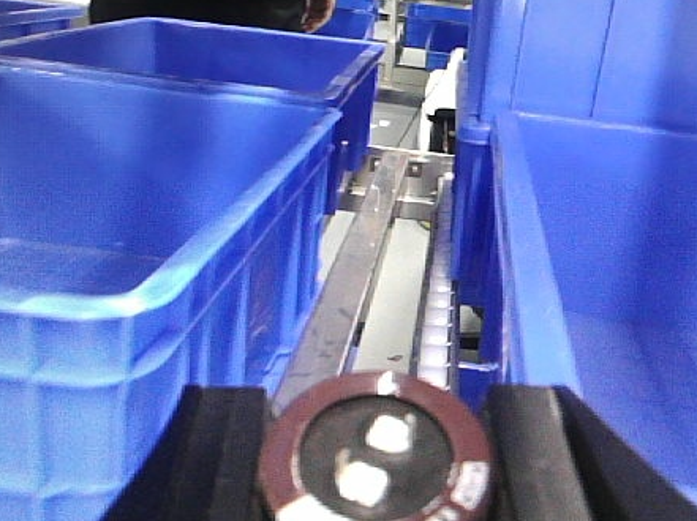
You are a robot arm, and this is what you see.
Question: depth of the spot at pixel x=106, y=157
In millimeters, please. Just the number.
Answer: 668

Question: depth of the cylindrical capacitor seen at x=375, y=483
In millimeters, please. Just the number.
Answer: 91

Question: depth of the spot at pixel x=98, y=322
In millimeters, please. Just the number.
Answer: 264

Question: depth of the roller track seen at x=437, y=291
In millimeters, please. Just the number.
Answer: 710

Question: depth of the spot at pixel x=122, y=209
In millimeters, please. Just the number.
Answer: 687

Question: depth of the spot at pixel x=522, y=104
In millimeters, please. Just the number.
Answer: 618

